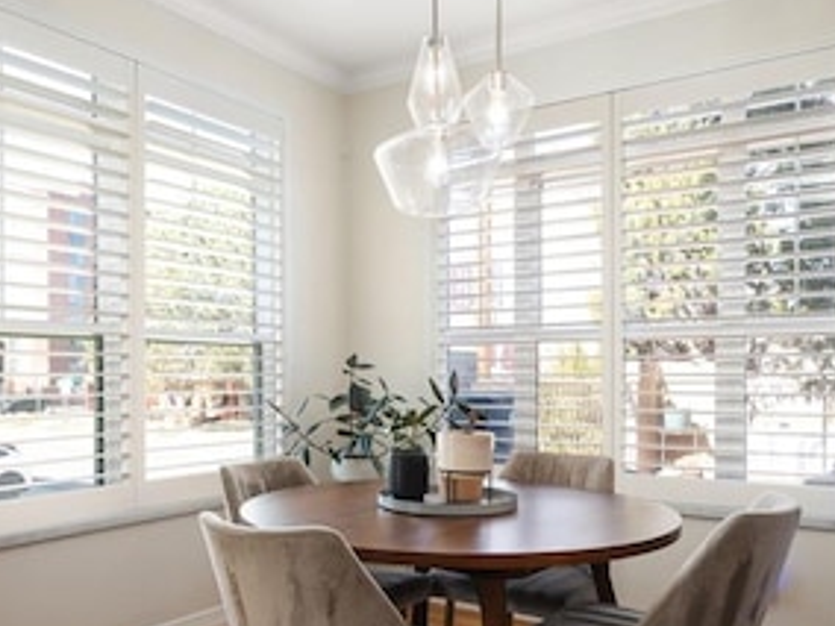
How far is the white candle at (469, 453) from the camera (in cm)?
237.7
